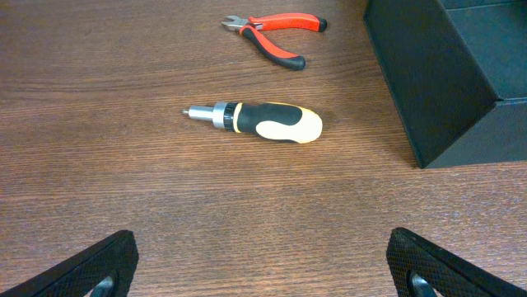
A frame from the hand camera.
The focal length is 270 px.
From the camera, how far is the screwdriver at (258, 121)? -> 0.202 m
In the gripper's own frame, what is the left/right and up/down move toward the screwdriver at (258, 121)? -> 0.004 m to the left / 0.002 m up
